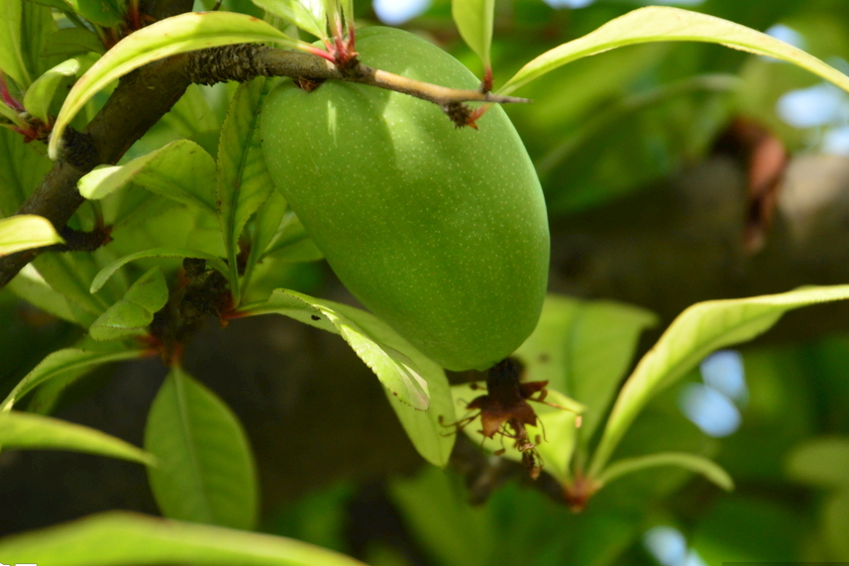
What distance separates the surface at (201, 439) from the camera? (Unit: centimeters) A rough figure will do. 26 cm
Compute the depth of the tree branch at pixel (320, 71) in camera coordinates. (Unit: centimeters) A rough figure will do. 19 cm
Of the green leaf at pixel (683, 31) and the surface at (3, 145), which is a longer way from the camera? The surface at (3, 145)
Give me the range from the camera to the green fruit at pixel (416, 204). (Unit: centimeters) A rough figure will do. 20 cm
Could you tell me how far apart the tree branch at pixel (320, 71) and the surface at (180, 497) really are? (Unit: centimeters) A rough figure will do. 11 cm
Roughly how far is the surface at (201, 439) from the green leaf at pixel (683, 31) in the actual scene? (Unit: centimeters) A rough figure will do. 14 cm
